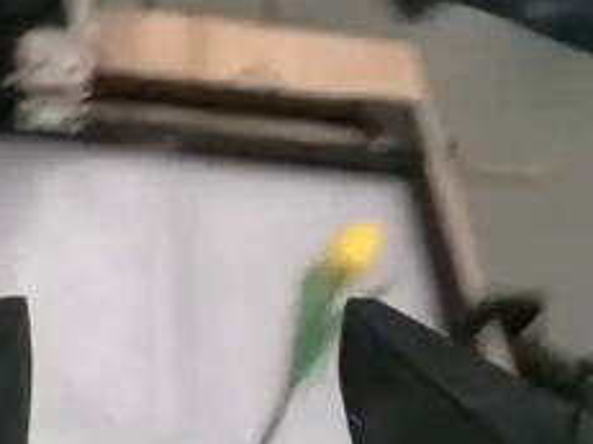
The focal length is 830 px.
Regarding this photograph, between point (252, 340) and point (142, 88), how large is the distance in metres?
0.25

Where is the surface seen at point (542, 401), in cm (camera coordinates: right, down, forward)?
(2.2, 1.6, 8.3)

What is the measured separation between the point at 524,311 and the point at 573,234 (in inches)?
57.72

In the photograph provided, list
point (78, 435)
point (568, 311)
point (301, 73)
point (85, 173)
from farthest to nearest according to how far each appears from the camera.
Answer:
1. point (568, 311)
2. point (301, 73)
3. point (85, 173)
4. point (78, 435)

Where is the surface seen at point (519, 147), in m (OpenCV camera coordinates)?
(0.528, -0.185, 2.193)

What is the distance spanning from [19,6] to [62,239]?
0.577 feet

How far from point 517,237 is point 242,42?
1.33m

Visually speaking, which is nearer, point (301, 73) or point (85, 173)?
point (85, 173)

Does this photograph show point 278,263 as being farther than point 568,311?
No

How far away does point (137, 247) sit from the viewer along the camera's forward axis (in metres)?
0.62

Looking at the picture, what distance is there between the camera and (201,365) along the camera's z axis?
58.2 centimetres

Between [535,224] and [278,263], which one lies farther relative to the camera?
[535,224]

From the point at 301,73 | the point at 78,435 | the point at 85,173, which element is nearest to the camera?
the point at 78,435

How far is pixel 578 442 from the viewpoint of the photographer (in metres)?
0.07

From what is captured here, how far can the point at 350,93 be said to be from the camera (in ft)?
2.60

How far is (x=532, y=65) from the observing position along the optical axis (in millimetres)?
2435

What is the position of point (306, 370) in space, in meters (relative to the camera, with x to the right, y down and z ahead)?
(0.004, 0.105, 0.603)

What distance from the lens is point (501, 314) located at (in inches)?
26.20

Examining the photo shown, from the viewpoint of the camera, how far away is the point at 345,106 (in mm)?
774

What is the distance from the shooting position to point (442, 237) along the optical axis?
2.332ft

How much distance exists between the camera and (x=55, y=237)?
0.60 meters

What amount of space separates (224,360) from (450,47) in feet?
6.43

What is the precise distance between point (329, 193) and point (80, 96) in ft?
0.74
